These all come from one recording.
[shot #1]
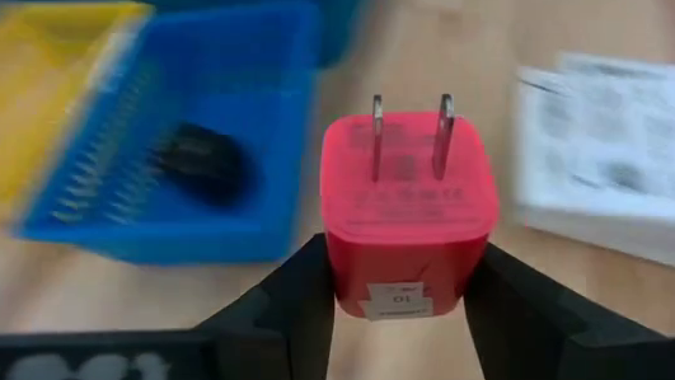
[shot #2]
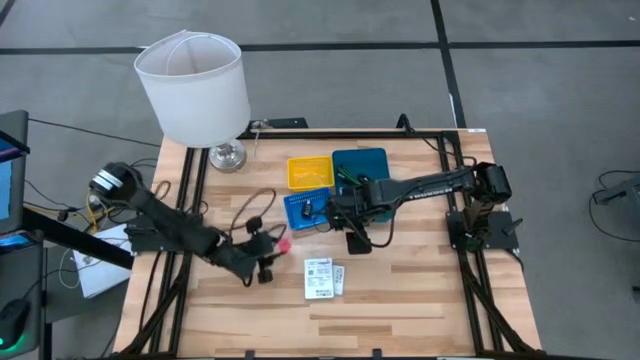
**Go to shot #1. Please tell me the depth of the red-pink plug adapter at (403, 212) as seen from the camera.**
The depth of the red-pink plug adapter at (403, 212) is 7.1 centimetres.

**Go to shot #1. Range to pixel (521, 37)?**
Seen from the camera, pixel (521, 37) lies at a depth of 26.8 centimetres.

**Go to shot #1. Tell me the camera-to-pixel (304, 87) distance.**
Measured from the camera, pixel (304, 87) is 21.8 centimetres away.

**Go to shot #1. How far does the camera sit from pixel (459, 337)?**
Measured from the camera, pixel (459, 337) is 16.7 centimetres away.

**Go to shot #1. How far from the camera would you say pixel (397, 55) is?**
Pixel (397, 55) is at a depth of 28.2 centimetres.

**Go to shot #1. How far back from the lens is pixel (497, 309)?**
The depth of pixel (497, 309) is 7.8 centimetres.

